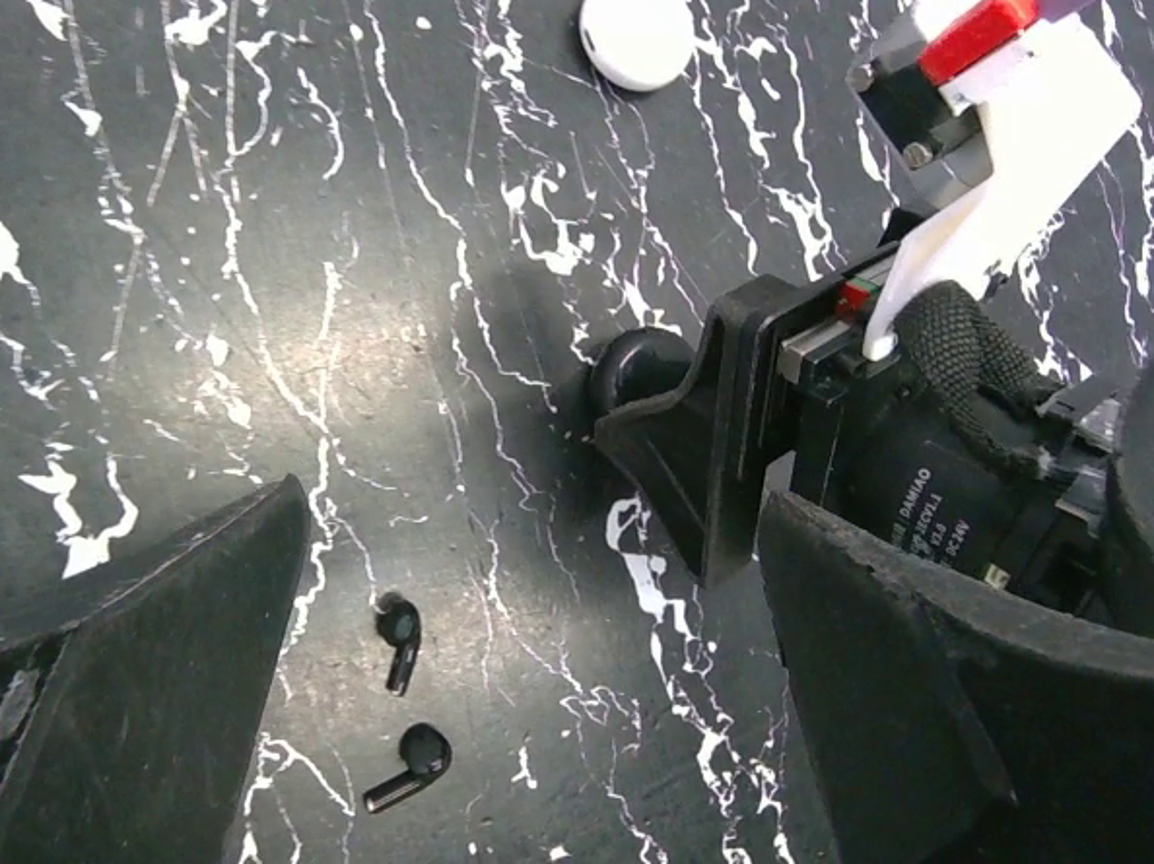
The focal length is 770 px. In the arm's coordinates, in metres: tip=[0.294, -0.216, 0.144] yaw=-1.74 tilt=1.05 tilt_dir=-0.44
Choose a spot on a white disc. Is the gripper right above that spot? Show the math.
White disc: pixel (636, 24)
Spot straight below the gripper: (379, 497)
Error right in the image ≈ 0.095 m
Error up in the image ≈ 0.192 m
Image right, in the arm's axes = (cos(yaw), sin(yaw)) = (cos(-1.74), sin(-1.74)) = (-0.168, -0.986)
Image up, in the arm's axes = (-sin(yaw), cos(yaw)) = (0.986, -0.168)
Move = error right · image right + error up · image up = 0.095 · (-0.168, -0.986) + 0.192 · (0.986, -0.168) = (0.173, -0.126) m
Target = tip + move = (0.294, -0.216) + (0.173, -0.126) = (0.467, -0.342) m
Distance to move = √(0.173² + (-0.126)²) = 0.214 m
Lined up (within 0.02 m)? 0.214 ≥ 0.02, so no
